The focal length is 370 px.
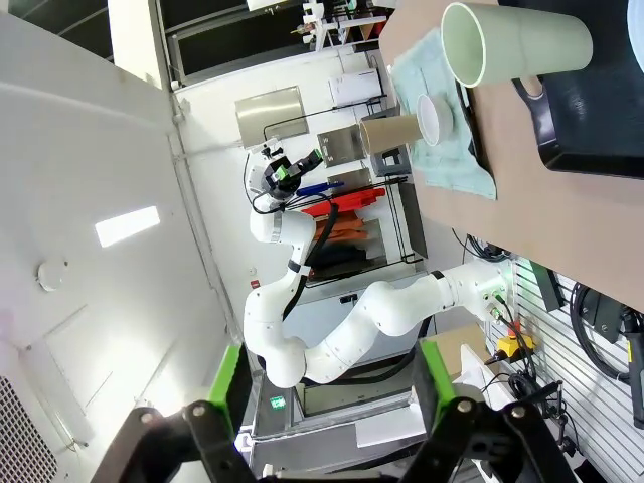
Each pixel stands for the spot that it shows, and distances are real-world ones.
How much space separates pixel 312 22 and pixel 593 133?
10.037ft

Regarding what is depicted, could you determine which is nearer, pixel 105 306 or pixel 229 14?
pixel 105 306

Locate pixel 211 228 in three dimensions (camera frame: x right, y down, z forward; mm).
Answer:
(-1566, -283, 4819)

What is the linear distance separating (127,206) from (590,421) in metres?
3.280

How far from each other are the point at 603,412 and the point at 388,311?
1.897 feet

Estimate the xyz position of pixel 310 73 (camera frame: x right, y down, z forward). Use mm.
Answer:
(-208, -2267, 4347)

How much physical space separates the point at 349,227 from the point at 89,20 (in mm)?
4021

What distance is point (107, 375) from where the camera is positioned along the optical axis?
1.969m

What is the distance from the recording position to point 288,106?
4.457 meters

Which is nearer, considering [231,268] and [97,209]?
[97,209]

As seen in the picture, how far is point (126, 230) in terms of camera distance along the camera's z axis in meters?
2.733

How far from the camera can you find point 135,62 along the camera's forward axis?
10.752 ft

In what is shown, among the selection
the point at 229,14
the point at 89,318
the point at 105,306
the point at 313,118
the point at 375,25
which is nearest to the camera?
the point at 89,318

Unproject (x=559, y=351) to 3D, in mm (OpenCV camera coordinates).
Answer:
(553, 242, 720)

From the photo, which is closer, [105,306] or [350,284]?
[105,306]

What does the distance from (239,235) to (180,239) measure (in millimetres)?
1045

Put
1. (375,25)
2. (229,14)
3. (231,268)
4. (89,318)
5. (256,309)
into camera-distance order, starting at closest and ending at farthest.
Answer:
(256,309)
(89,318)
(375,25)
(229,14)
(231,268)

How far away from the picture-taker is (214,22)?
3.595m

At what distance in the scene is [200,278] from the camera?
4.291 metres

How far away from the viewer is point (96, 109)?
2457 mm

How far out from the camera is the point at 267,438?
3.057 m

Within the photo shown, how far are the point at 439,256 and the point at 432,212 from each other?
2881 millimetres

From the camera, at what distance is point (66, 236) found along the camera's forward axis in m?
1.920
